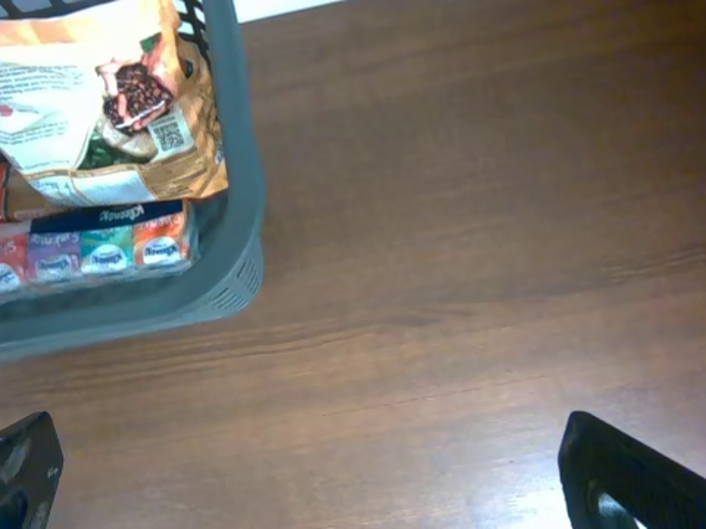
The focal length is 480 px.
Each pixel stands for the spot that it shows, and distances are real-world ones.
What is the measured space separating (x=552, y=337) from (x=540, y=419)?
84 mm

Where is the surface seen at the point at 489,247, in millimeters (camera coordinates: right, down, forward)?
(147, -18, 533)

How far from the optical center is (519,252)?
20.92 inches

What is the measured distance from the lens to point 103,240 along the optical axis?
44.3cm

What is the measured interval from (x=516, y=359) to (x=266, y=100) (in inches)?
16.19

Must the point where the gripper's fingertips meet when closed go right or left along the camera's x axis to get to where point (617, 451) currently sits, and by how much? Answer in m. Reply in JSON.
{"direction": "right", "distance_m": 0.050}

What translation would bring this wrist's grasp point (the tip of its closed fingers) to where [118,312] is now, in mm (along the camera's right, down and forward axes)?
(-115, -9, 146)

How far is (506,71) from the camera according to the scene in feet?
1.916

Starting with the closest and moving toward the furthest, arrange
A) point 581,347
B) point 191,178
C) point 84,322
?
point 84,322 < point 191,178 < point 581,347

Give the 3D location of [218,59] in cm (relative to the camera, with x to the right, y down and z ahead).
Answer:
(-7.8, -11.8, 26.8)

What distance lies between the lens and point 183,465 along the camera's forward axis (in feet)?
1.573

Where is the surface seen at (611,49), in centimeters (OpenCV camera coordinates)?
(30.7, -25.8, 59.0)

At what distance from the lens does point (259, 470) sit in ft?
1.570

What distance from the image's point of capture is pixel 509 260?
0.529 meters

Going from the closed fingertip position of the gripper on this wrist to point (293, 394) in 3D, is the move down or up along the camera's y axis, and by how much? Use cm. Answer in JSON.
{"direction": "down", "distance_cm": 10.1}

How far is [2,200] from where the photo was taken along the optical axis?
0.465 metres

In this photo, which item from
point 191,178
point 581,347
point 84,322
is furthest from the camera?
point 581,347

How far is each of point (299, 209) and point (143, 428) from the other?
290 millimetres

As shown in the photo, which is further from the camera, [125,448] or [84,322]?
[125,448]

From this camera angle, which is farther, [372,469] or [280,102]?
[280,102]

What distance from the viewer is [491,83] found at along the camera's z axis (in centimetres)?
58.0

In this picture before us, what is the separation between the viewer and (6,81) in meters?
0.335

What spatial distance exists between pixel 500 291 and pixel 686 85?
0.333 meters

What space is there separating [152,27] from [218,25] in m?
0.094

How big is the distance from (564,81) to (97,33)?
50.3 cm

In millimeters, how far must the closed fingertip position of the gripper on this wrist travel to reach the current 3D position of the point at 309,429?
418
